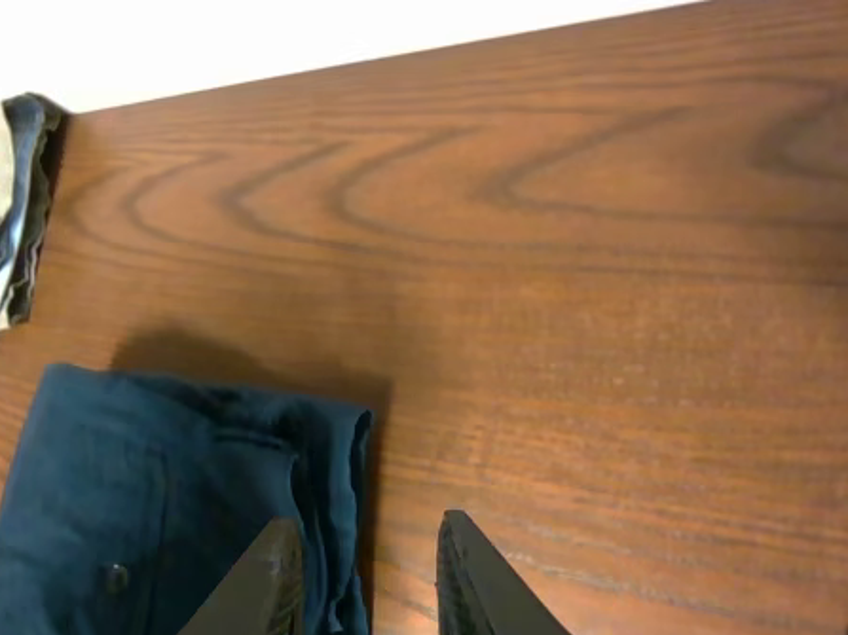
How far must the end effector move forward until its tips are level with the button at (114, 575) (cm)? Answer in JSON.
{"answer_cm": 16.3}
How far left or right of the fingertips is the button at (114, 575) (cm)? Answer in JSON. Count left as positive.
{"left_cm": 12.9}
